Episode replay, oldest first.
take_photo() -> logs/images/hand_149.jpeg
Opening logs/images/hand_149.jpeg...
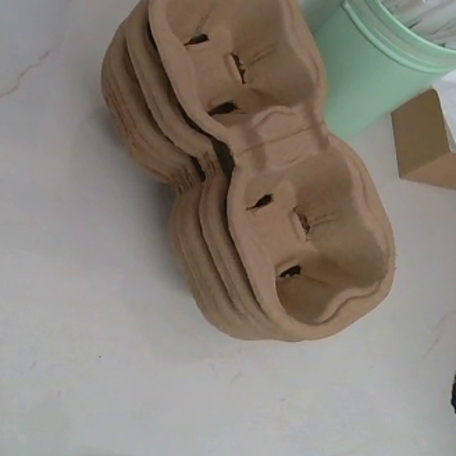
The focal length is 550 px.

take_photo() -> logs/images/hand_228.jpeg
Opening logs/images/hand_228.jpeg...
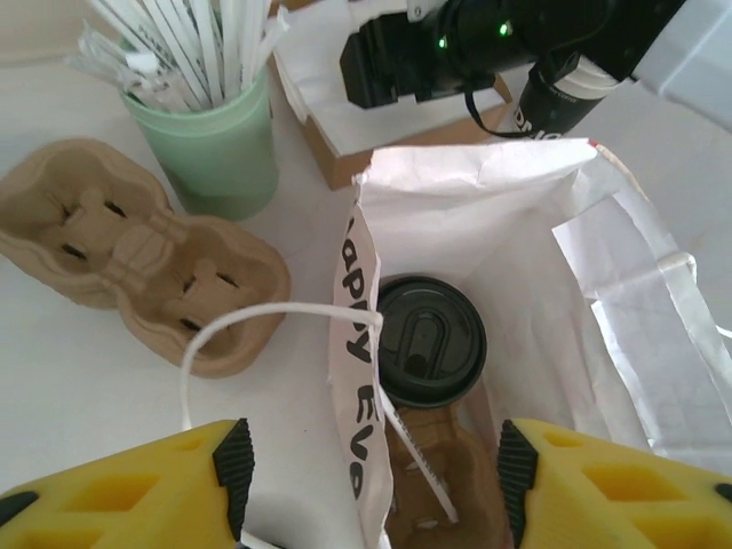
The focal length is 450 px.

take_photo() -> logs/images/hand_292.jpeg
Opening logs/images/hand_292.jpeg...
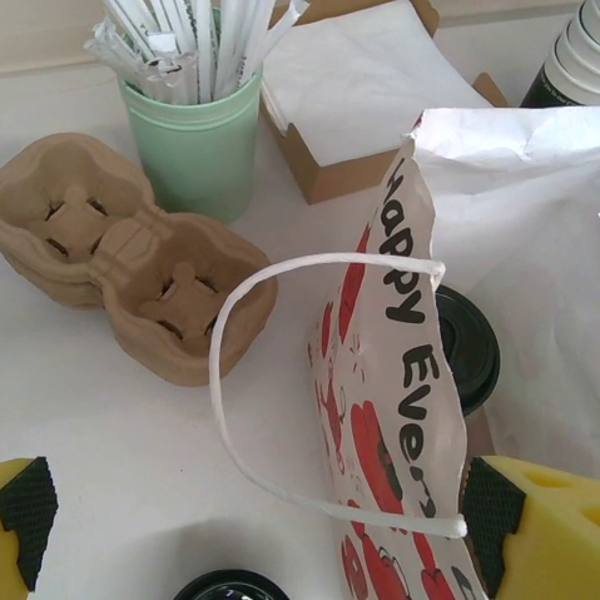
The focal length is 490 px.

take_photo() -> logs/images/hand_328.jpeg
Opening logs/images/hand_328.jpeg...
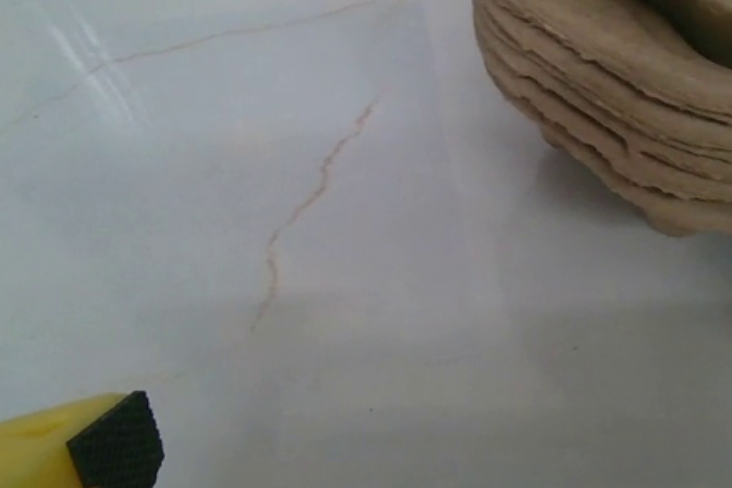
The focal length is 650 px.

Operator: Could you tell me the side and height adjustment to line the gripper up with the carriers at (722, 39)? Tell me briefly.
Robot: 0.045 m right and 0.045 m up should do it.
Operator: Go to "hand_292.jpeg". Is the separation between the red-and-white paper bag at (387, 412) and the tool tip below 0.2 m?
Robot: Yes.
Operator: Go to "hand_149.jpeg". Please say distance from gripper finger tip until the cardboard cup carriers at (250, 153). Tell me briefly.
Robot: Roughly 0.208 m.
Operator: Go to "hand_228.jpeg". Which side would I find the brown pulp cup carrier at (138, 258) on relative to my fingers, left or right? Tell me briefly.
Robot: Hmm, left.
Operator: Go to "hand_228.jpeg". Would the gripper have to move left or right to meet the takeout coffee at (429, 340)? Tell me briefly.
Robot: Right, no doubt.
